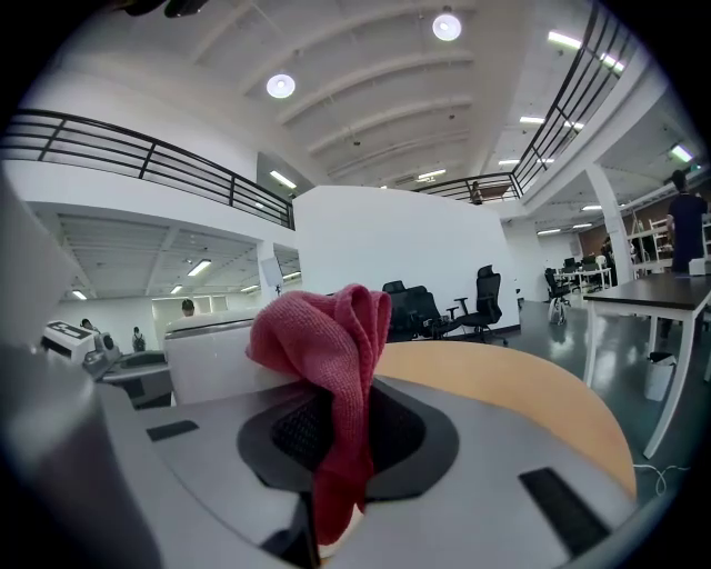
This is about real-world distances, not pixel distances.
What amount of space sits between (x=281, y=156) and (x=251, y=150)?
909 millimetres

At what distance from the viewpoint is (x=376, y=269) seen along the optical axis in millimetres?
2959

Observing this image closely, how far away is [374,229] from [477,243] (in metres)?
1.804

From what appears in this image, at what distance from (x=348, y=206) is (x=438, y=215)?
1704 millimetres

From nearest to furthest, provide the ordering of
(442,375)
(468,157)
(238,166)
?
(442,375) → (238,166) → (468,157)

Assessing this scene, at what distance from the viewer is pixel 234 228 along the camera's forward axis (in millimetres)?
2288

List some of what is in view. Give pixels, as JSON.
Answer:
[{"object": "red cloth", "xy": [323, 346]}]

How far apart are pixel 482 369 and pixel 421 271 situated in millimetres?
2494

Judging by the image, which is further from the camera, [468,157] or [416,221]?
[468,157]

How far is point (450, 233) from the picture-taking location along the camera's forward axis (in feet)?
8.292

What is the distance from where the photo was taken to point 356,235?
3079 mm

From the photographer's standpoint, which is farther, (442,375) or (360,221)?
(360,221)

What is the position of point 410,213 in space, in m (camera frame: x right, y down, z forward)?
(1.041, -1.388, 2.735)

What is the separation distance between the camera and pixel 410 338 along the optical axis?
2.055 meters

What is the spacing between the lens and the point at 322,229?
3.343 meters

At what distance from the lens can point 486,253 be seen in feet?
7.670

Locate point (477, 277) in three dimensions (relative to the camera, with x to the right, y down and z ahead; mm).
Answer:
(2051, -245, 2378)

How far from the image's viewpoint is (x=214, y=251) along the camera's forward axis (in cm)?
301.1
